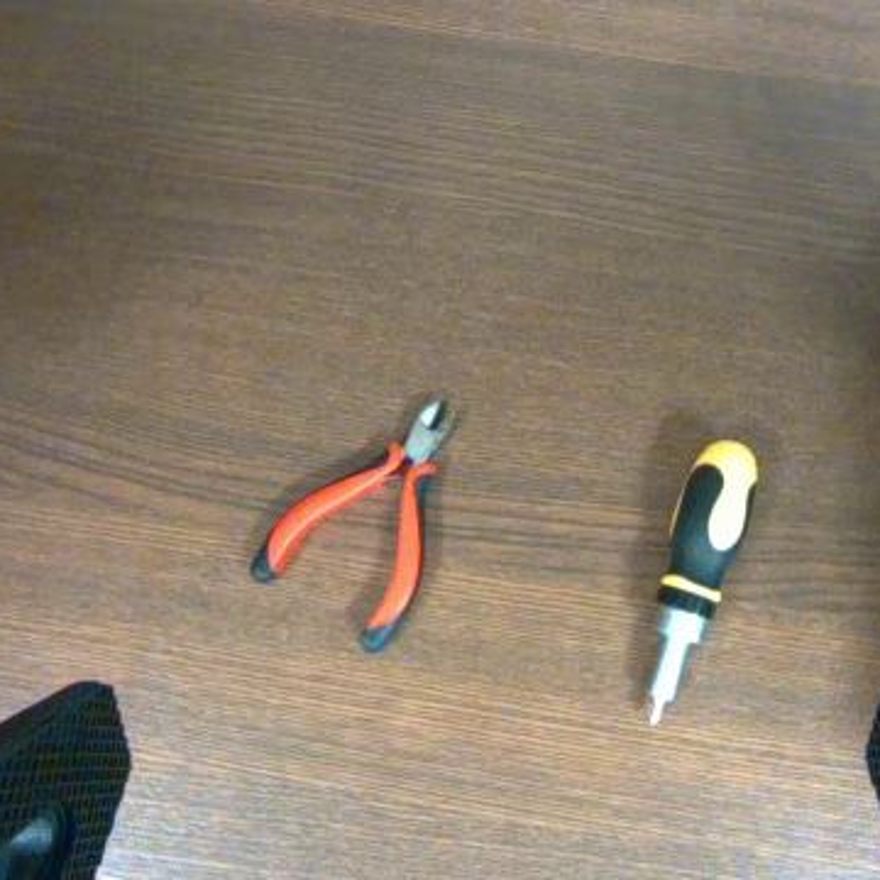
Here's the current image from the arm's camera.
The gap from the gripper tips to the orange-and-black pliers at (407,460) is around 25.6 cm.
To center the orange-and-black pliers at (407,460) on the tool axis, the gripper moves 4.1 cm to the left and 8.8 cm down.
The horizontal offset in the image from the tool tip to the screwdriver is 8.5 cm to the right.
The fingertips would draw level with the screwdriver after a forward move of 20.3 cm.
